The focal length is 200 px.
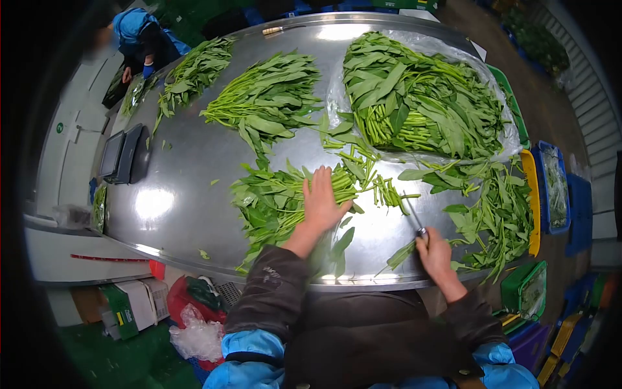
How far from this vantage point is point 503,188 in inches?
18.19

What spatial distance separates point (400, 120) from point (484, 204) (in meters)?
0.38

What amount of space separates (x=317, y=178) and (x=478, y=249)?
0.54 m

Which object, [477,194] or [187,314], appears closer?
[477,194]

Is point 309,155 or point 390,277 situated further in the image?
point 309,155

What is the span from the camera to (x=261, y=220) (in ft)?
1.61

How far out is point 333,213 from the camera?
42.8cm

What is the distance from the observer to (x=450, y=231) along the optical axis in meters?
0.50

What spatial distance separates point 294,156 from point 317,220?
9.05 inches

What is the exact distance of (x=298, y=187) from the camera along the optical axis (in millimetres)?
510

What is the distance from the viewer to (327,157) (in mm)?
553

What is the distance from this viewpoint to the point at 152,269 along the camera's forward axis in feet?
3.79

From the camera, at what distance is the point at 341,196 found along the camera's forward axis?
49.7 centimetres

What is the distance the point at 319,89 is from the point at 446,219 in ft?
1.88

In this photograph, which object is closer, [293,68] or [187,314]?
[293,68]

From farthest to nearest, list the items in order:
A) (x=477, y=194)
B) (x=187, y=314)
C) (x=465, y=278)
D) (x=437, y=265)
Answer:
(x=187, y=314)
(x=477, y=194)
(x=465, y=278)
(x=437, y=265)

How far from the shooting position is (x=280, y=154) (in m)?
0.57

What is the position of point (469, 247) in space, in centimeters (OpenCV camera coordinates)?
(43.0, 15.4, 48.2)

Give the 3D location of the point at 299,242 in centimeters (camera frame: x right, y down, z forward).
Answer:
(-5.7, 9.4, 39.5)

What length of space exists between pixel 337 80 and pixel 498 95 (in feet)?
2.12

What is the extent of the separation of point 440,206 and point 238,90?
0.75m

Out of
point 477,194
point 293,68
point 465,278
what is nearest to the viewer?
point 465,278

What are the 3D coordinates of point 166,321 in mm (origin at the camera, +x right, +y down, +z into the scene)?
(-1512, 1172, 1113)
